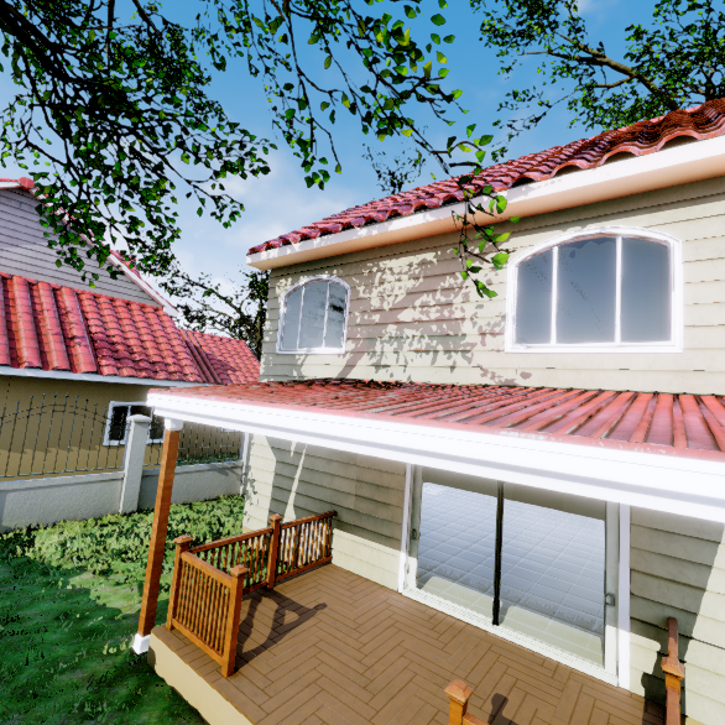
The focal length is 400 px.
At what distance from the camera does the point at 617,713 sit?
4.00 meters

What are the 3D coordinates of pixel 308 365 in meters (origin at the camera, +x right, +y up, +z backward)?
(-1.08, -0.05, -8.04)

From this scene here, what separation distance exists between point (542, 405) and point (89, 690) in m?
5.50

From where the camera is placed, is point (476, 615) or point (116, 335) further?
point (116, 335)

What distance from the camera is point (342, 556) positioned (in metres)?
6.96

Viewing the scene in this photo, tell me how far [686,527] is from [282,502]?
6.42 m

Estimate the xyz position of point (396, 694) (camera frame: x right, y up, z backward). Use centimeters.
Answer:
(35, -332, -406)

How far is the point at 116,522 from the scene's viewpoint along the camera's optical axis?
9.33 meters

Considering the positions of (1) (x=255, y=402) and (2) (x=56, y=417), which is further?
(2) (x=56, y=417)

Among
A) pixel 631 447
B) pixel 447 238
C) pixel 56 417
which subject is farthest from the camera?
pixel 56 417

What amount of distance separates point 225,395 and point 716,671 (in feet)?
18.7

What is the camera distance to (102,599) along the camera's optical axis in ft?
20.0

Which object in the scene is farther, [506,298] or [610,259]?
[506,298]

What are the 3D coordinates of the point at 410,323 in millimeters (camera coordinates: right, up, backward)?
(810, 671, -6648)

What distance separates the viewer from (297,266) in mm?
8613

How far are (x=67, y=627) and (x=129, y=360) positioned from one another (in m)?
9.73

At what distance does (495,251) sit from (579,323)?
1.62 m

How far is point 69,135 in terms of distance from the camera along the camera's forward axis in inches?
201

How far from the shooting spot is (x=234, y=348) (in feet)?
73.7

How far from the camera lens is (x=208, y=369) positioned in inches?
757

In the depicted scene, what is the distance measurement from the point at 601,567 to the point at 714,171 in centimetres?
711

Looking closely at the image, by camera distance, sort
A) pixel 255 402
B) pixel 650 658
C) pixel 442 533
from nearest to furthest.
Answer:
pixel 255 402 < pixel 650 658 < pixel 442 533

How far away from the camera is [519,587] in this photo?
6.64m
